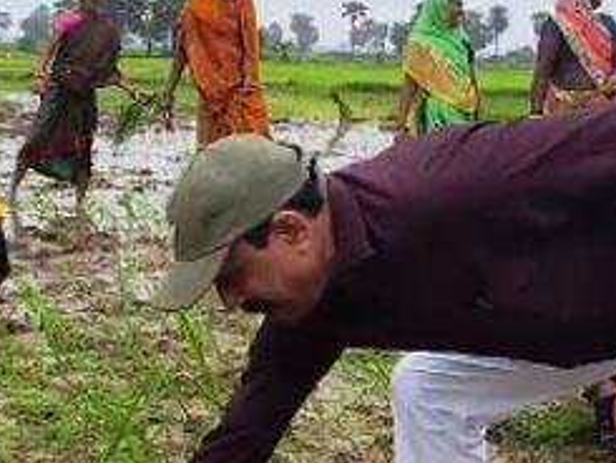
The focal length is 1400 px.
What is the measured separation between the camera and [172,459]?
157 inches

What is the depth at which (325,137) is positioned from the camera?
17848 millimetres

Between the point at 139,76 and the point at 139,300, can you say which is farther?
the point at 139,76

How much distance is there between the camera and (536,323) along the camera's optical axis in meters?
2.26

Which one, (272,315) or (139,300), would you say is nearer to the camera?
(272,315)

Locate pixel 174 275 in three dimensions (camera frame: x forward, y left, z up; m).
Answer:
(2.08, 0.20, -0.07)

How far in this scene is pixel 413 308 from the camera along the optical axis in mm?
2239

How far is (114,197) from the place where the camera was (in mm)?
10414

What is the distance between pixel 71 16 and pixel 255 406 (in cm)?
700

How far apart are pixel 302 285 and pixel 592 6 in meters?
4.93

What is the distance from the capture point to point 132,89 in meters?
7.70

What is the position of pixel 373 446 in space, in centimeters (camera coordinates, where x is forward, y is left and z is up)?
(428, -20, -66)

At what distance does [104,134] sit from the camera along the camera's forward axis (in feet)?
59.6

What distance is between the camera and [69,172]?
8.93 metres

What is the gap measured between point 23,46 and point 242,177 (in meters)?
76.2

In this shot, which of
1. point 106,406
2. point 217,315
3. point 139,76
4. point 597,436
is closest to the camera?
point 106,406

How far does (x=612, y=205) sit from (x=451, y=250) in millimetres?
272

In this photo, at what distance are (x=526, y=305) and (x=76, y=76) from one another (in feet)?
22.6

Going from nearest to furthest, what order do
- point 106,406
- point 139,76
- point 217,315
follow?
point 106,406 < point 217,315 < point 139,76

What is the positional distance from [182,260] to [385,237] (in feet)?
1.05

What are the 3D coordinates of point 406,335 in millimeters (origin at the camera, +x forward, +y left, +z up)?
(2300, -161, -172)

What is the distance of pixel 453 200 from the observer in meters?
2.18

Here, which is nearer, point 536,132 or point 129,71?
point 536,132
